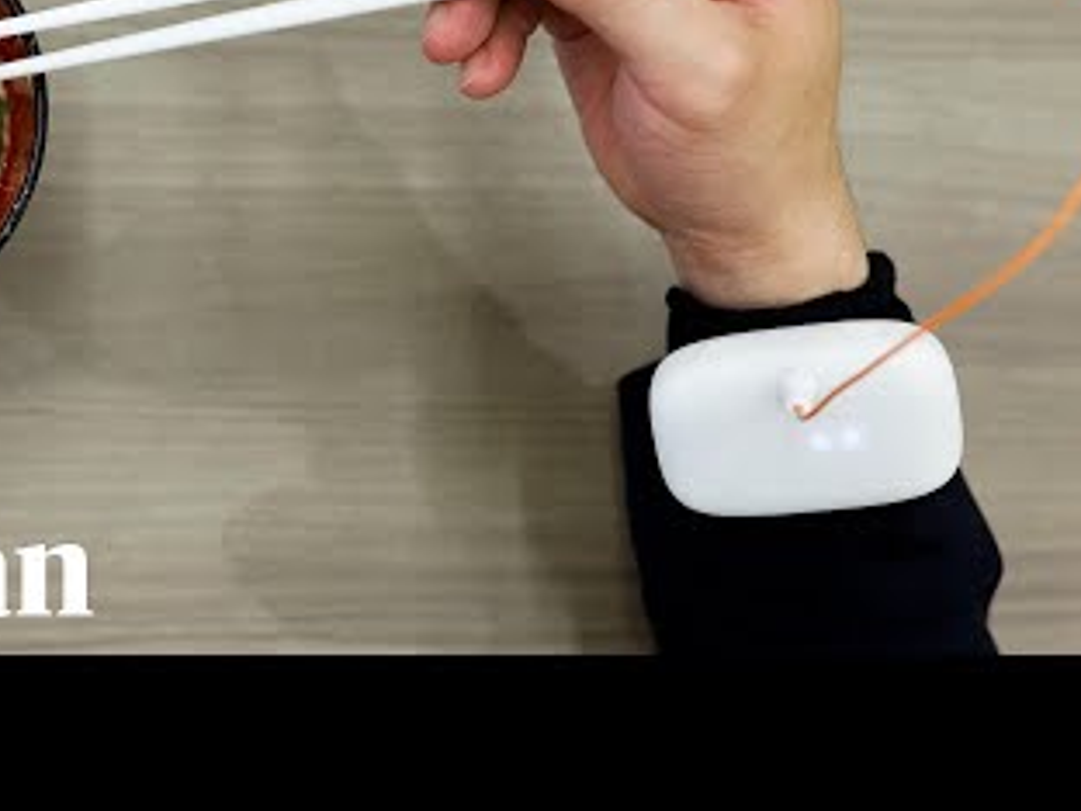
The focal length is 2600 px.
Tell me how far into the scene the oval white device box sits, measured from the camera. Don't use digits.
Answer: sixty-three centimetres
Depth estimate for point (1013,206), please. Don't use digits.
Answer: seventy centimetres
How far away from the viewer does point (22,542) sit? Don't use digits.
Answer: sixty-eight centimetres
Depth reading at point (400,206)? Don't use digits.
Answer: sixty-nine centimetres
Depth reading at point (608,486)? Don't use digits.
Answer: sixty-nine centimetres
